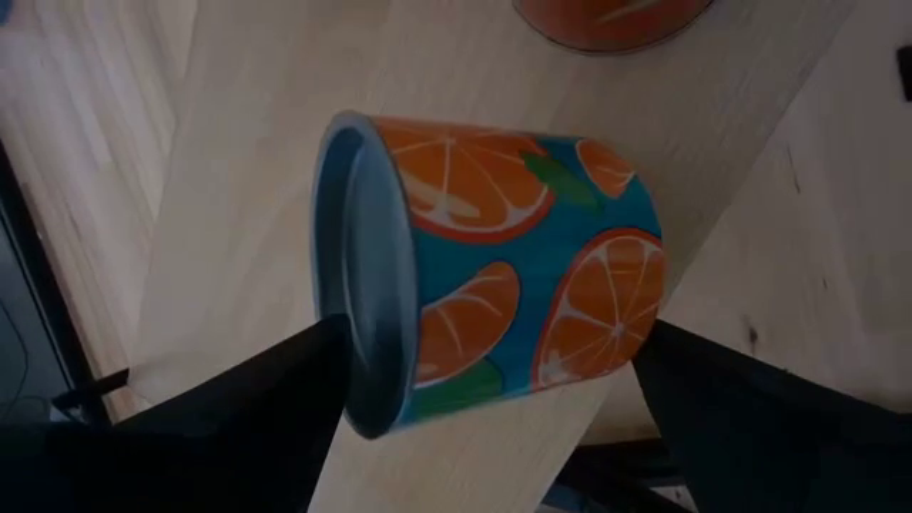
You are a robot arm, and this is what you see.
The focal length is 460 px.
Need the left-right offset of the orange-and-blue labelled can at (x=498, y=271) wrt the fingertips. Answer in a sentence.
I'd say 0.4 centimeters left.
